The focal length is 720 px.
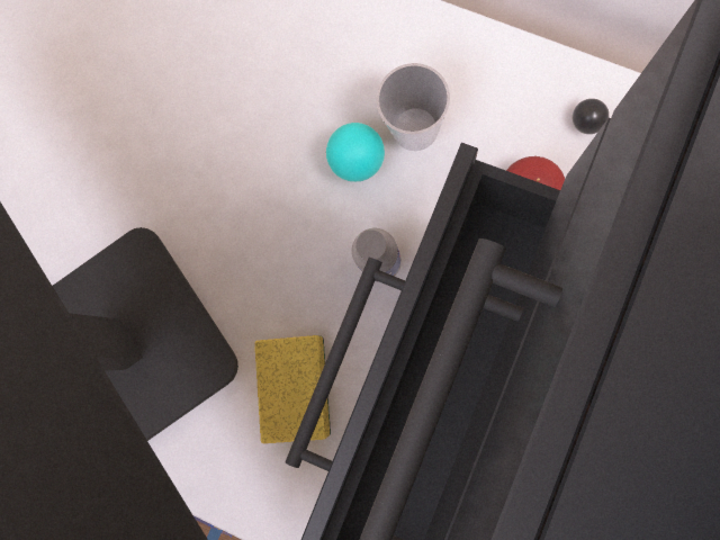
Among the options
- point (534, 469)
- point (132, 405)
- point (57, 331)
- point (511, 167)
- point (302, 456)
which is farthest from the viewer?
point (132, 405)

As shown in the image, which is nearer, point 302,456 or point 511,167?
point 302,456

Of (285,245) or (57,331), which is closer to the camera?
(57,331)

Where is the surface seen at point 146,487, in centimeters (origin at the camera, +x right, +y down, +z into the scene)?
(-18.5, 18.9, 62.2)

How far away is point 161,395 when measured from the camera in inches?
32.69

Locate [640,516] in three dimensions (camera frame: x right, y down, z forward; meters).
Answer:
(0.077, 0.068, 0.198)

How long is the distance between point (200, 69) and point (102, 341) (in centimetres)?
35.4

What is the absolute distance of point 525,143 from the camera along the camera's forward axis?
831mm

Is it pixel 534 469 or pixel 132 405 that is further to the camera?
pixel 132 405

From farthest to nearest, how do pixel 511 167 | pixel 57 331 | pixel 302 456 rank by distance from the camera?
pixel 511 167
pixel 57 331
pixel 302 456

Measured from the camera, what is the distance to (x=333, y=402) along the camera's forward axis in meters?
0.819

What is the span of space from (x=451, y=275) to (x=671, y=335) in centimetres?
36.9

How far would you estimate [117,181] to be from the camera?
2.878ft

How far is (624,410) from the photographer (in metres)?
0.201

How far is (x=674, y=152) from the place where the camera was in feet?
0.707

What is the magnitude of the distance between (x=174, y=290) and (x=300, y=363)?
178mm

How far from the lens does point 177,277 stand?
2.772 ft

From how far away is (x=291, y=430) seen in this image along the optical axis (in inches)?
31.02

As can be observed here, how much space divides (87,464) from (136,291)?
319 millimetres

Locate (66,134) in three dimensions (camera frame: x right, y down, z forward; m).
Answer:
(-0.364, -0.168, 0.891)

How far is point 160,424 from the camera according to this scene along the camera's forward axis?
0.826m

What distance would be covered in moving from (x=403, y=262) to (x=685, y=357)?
63.0 centimetres

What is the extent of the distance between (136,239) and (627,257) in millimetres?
730
